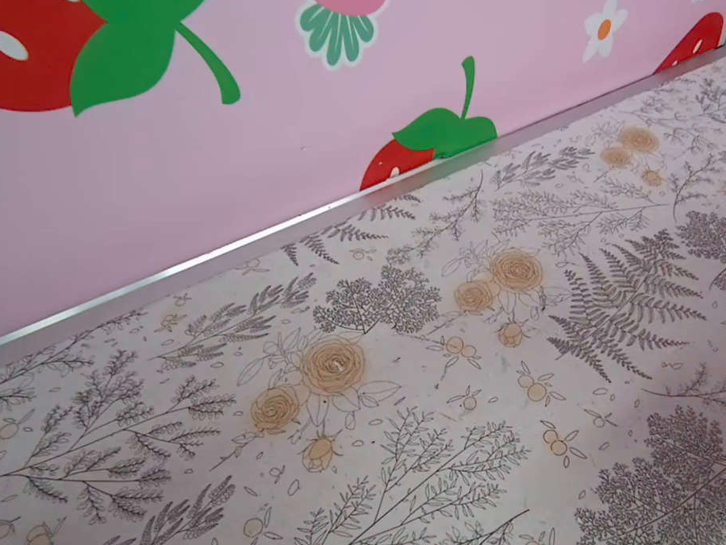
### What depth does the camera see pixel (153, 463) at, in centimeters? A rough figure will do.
It's about 32 cm away.

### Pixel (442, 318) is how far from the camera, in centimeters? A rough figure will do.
I'd say 36 cm.

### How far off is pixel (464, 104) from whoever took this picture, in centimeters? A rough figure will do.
The camera is 48 cm from pixel (464, 104).

